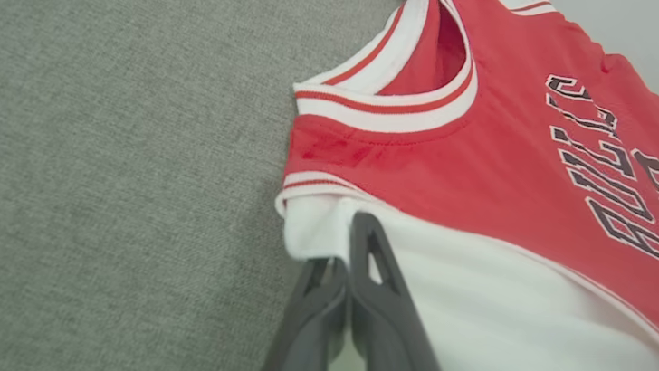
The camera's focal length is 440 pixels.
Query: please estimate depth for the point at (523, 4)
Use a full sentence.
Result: The point at (523, 4) sits 14.1 in from the camera.
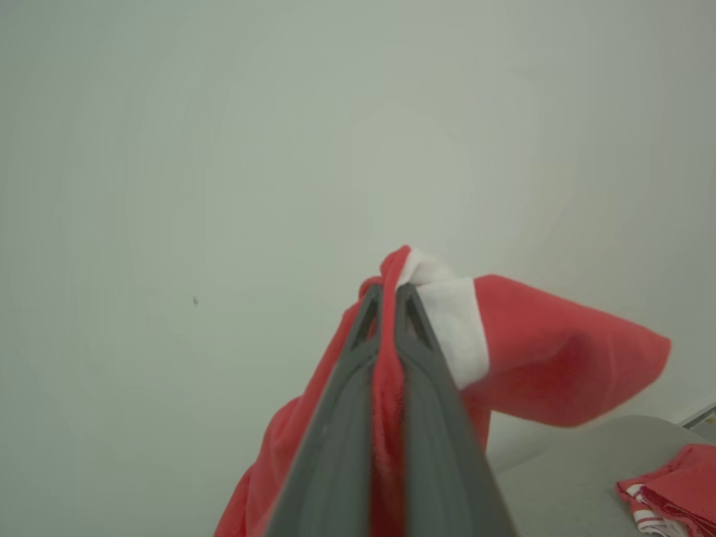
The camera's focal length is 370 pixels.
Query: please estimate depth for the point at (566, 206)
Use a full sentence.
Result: The point at (566, 206) sits 21.8 in from the camera.
